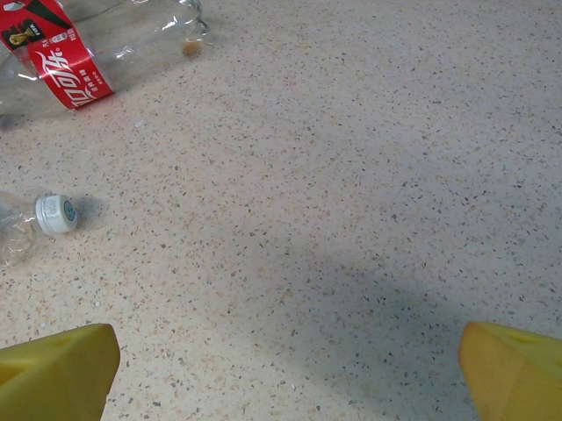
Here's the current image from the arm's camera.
The end effector points straight at the long red-labelled bottle at (114, 48) after shifting 0.193 metres left and 0.070 metres up.
The distance between the lens and the long red-labelled bottle at (114, 48) is 0.385 metres.
Along where the gripper points, the separation between its tips and the blue label at (68, 210) is 0.174 metres.
With the gripper as reference, the blue label at (68, 210) sits to the left.
